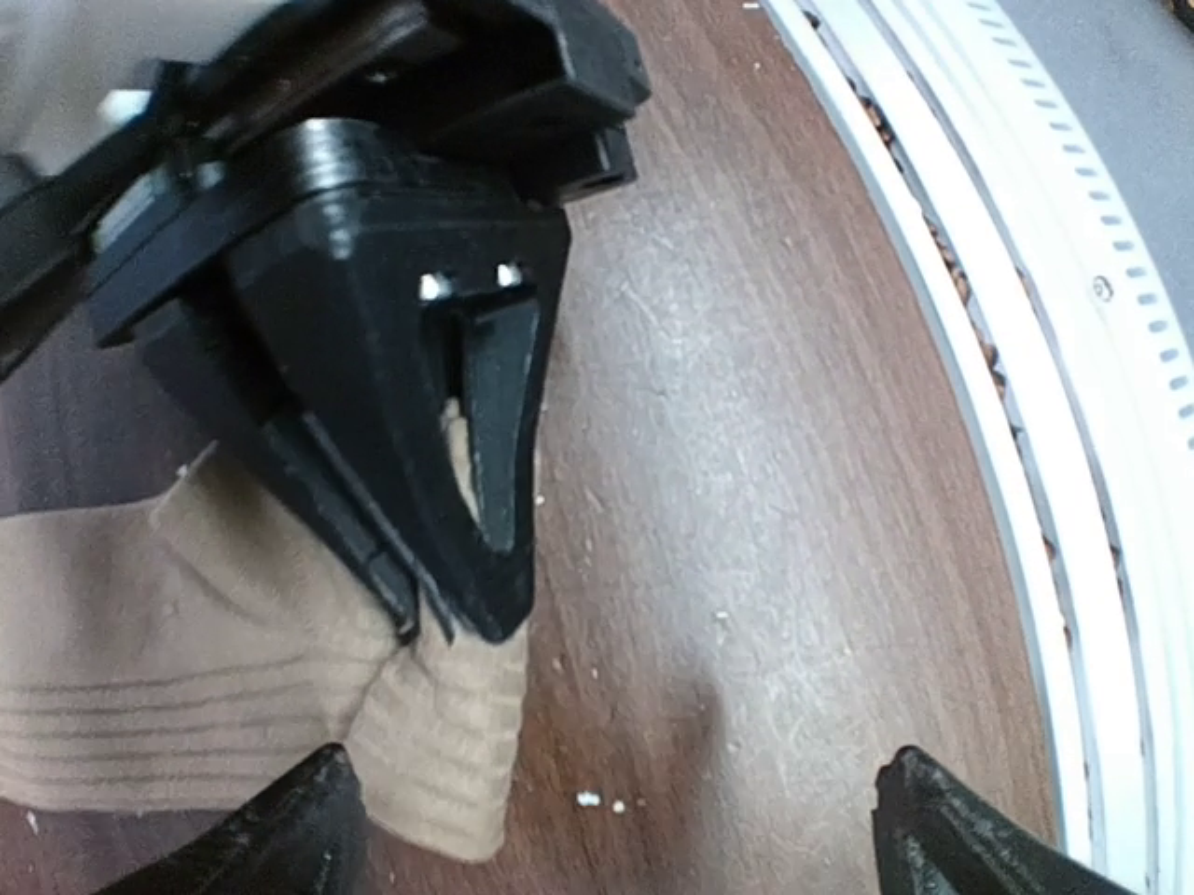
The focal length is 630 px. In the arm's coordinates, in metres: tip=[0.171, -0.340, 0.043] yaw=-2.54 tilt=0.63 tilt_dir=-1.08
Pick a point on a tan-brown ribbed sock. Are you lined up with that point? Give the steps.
Tan-brown ribbed sock: at (189, 644)
Spot straight below the gripper: (605, 739)
Error right in the picture ≈ -0.099 m
Error up in the picture ≈ 0.015 m
Picture right, in the arm's axes = (cos(yaw), sin(yaw)) = (cos(-2.54), sin(-2.54)) = (-0.824, -0.566)
Picture up, in the arm's axes = (-sin(yaw), cos(yaw)) = (0.566, -0.824)
Move = error right · picture right + error up · picture up = -0.099 · (-0.824, -0.566) + 0.015 · (0.566, -0.824) = (0.090, 0.044) m
Goal = tip + move = (0.171, -0.340) + (0.090, 0.044) = (0.261, -0.296) m
Length of the move = √(0.090² + 0.044²) = 0.100 m
Lined up (within 0.02 m)? 0.100 ≥ 0.02, so no
